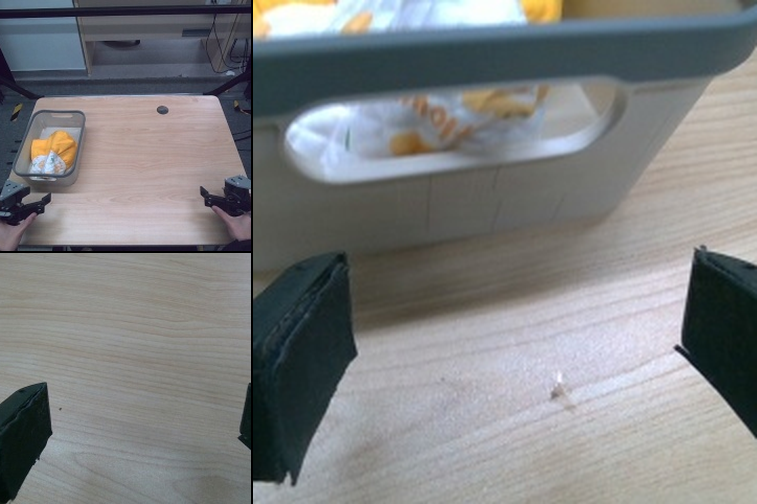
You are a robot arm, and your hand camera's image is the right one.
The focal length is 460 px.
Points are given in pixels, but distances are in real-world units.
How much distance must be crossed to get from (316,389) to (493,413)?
0.07 metres

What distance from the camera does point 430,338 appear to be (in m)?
0.15

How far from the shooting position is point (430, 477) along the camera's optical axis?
0.13 metres

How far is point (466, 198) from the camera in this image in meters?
0.14

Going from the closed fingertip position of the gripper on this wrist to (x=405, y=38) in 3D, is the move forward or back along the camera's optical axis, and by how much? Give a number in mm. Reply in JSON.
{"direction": "back", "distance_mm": 26}

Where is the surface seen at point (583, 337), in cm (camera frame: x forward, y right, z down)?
(15.9, 2.7, 2.9)

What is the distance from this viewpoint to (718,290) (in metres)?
0.09

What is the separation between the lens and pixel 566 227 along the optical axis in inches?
7.21

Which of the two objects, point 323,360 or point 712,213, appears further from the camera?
point 712,213

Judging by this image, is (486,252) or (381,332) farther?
(486,252)

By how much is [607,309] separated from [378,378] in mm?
83

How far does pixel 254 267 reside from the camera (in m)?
0.15

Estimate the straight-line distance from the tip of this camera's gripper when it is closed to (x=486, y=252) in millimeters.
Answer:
58

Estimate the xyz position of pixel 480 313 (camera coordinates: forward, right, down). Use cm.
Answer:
(15.6, -0.9, 2.1)

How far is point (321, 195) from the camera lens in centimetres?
11.9

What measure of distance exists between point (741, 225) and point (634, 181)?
0.06 metres

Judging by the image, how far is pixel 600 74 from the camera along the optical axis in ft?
0.36

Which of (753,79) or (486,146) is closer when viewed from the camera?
(486,146)

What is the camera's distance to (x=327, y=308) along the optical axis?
3.22 inches

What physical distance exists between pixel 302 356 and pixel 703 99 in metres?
0.24

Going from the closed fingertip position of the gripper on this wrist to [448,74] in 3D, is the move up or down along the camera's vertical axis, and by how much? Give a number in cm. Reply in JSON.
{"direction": "up", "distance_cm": 4.4}

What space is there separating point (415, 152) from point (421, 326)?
0.189 feet

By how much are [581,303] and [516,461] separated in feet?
0.19

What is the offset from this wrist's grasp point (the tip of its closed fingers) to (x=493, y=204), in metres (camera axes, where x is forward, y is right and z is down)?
(0.036, -0.006, -0.022)

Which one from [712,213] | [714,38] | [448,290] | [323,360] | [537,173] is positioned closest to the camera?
[323,360]

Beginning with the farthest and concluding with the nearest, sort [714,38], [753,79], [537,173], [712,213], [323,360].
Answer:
1. [753,79]
2. [712,213]
3. [537,173]
4. [714,38]
5. [323,360]

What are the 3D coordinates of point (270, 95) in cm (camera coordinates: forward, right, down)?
(8.5, -4.6, -3.1)
